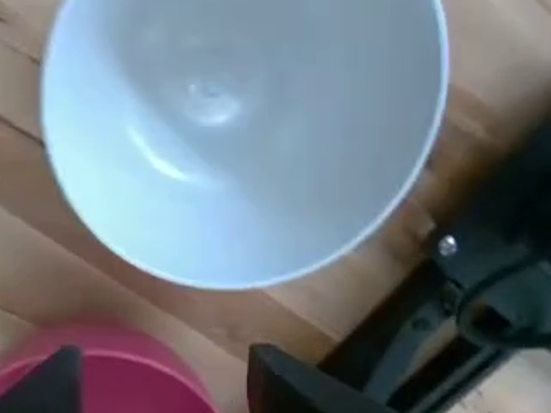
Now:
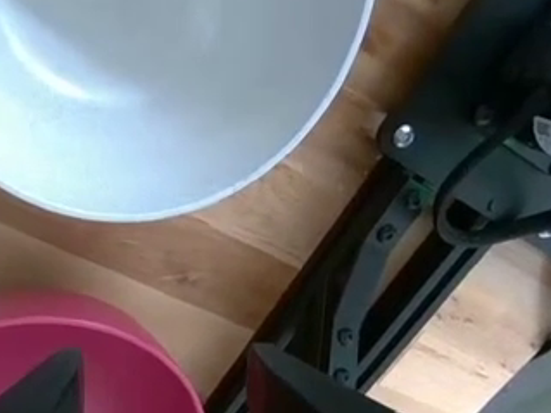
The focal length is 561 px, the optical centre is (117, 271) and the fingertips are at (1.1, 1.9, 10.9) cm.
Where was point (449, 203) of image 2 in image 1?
[479, 308]
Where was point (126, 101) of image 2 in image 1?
[217, 186]
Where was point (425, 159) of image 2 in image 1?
[463, 268]
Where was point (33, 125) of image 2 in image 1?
[138, 195]
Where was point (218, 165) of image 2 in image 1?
[285, 252]
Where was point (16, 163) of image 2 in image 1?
[113, 218]
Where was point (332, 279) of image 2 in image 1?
[367, 354]
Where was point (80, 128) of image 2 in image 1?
[173, 199]
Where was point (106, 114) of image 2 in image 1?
[197, 193]
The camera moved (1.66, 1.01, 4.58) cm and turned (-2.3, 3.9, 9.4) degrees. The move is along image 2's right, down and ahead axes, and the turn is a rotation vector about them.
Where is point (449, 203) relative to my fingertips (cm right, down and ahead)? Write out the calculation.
Same point in image 1: (479, 308)
Lens distortion: small
Without the rotation = (479, 308) rotated by (2.3, -3.9, -9.4) degrees = (427, 230)
Shift in y = 230 - 203 = 27 px
Pixels from centre = 230 - 271 = -41 px
Depth = (focal length × move down - pixels from centre × move ahead) / shift = (561 × 1.01 - (-41) × 4.58) / 27 = (566.61 - (-187.78)) / 27 = 754.39 / 27 = 27.9 cm
Right of the camera ≈ 16.6 cm
Down from the camera ≈ -3.5 cm
From the fingertips = (right, down, depth) - fingertips = (16.6, -3.5, 27.9) - (1.1, 1.9, 10.9) = (15.5, -5.4, 17.0) cm
Between the fingers? no
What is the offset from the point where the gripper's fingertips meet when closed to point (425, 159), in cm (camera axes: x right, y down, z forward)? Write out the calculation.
Same point in image 1: (463, 268)
Lens distortion: small
Without the rotation = (463, 268) rotated by (2.3, -3.9, -9.4) degrees = (407, 195)
Shift in y = 195 - 159 = 36 px
Pixels from centre = 195 - 271 = -76 px
Depth = (focal length × move down - pixels from centre × move ahead) / shift = (561 × 1.01 - (-76) × 4.58) / 36 = (566.61 - (-348.08)) / 36 = 914.69 / 36 = 25.4 cm
Right of the camera ≈ 14.1 cm
Down from the camera ≈ -5.1 cm
From the fingertips = (right, down, depth) - fingertips = (14.1, -5.1, 25.4) - (1.1, 1.9, 10.9) = (13.0, -7.0, 14.5) cm
Between the fingers? no
